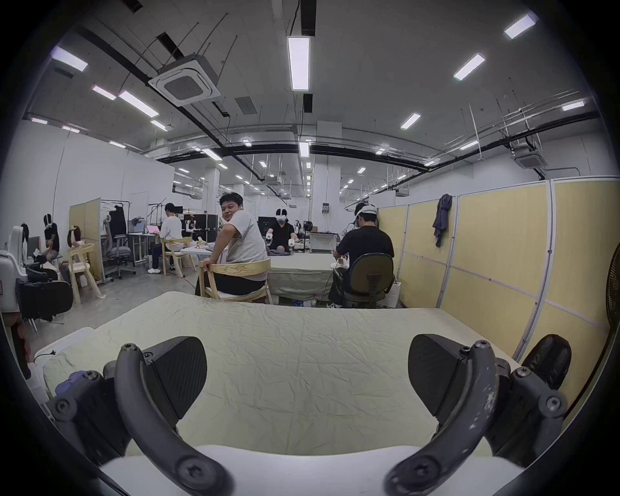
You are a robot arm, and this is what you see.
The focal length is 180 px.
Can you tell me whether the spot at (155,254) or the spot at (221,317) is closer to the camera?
the spot at (221,317)
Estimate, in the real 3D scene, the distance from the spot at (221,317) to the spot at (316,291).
roughly 4.4 feet
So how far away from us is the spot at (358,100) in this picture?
roughly 14.9 feet
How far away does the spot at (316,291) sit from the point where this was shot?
roughly 6.8 feet
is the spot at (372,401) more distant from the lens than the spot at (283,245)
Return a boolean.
false
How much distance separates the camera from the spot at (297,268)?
roughly 6.8 feet
